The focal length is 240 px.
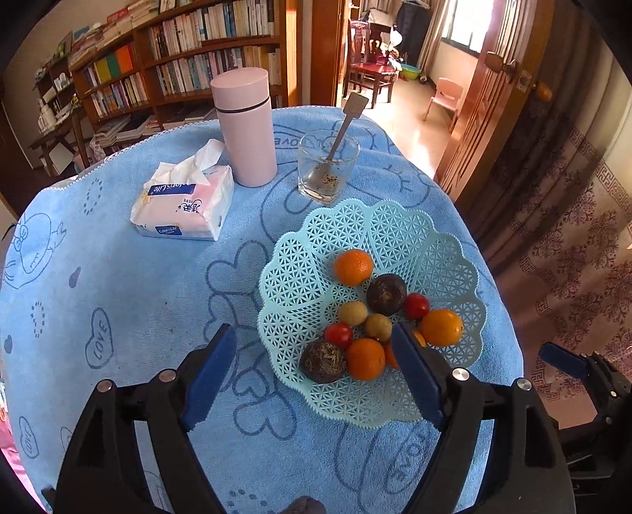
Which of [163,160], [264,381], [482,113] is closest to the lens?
[264,381]

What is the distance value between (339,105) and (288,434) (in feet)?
5.12

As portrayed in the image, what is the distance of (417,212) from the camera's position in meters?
0.24

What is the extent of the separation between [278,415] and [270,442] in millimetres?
31

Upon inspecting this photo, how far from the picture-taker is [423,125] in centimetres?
198.4

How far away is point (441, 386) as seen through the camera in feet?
0.22

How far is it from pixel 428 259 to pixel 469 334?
94 mm

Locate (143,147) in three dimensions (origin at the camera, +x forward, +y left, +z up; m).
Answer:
(0.331, 0.315, 0.209)

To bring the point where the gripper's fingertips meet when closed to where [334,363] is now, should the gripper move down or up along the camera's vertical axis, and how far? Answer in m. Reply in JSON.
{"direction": "down", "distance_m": 0.049}

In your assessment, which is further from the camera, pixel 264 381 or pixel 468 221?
pixel 468 221

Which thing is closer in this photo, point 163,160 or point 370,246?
point 370,246

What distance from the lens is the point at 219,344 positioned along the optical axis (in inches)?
3.68

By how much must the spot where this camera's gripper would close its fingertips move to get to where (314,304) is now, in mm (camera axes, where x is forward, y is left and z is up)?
(116, -1, -9)

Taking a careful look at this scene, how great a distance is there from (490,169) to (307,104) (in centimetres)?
100.9

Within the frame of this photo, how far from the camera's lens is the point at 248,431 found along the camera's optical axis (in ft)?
0.61

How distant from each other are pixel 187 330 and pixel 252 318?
75 mm

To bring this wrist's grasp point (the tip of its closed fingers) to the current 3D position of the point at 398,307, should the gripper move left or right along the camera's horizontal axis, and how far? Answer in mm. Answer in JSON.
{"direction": "right", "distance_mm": 84}

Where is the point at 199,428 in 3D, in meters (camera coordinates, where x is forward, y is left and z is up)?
(0.181, 0.115, -0.168)

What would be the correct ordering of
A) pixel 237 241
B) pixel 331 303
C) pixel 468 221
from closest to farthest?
pixel 331 303 → pixel 237 241 → pixel 468 221

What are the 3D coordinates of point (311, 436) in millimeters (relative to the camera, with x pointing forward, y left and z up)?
(187, 3, -166)

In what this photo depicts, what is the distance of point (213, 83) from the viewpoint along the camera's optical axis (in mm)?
191

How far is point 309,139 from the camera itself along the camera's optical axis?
286mm

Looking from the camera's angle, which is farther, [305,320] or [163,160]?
[163,160]

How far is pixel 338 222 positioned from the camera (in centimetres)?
25.3

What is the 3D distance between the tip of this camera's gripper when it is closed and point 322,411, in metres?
0.08

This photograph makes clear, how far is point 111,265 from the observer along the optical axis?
0.832 ft

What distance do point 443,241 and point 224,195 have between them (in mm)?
260
